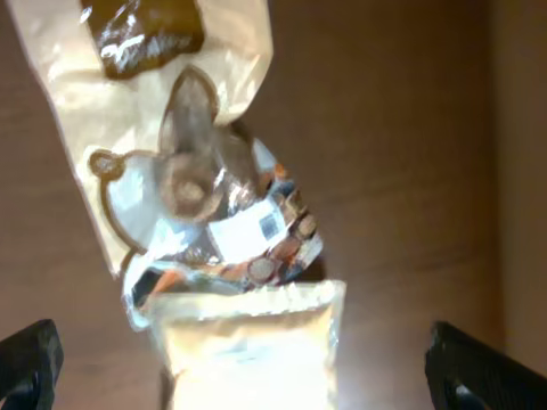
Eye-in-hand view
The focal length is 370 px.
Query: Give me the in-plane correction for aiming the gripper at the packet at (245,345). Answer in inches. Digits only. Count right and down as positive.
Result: 0.0, 5.4
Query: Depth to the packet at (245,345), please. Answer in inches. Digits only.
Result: 10.8
